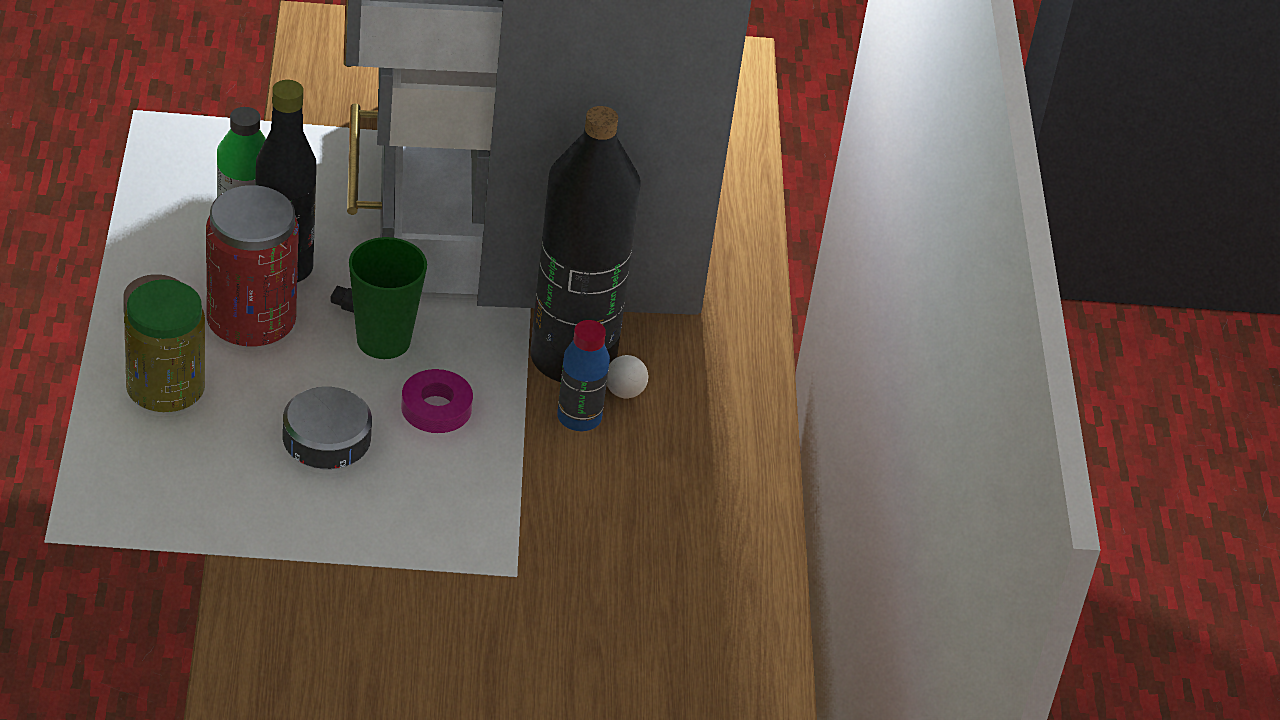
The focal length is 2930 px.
(1) Let me know the depth of the ball seen at (627,376). Give it in meters. Reply in plain English.
Solution: Measured from the camera, the ball seen at (627,376) is 2.89 metres away.
(2) Which is closer to the camera if you compare the spot at pixel (799,250) and the jar seen at (251,266)? Reply in plain English.
Solution: Between the spot at pixel (799,250) and the jar seen at (251,266), the one that comes first in depth is the jar seen at (251,266).
(3) I'd like to know the distance between the jar seen at (251,266) and the spot at pixel (69,184). Give it in meters. Reply in plain English.
Solution: From the jar seen at (251,266) to the spot at pixel (69,184) it is 1.33 metres.
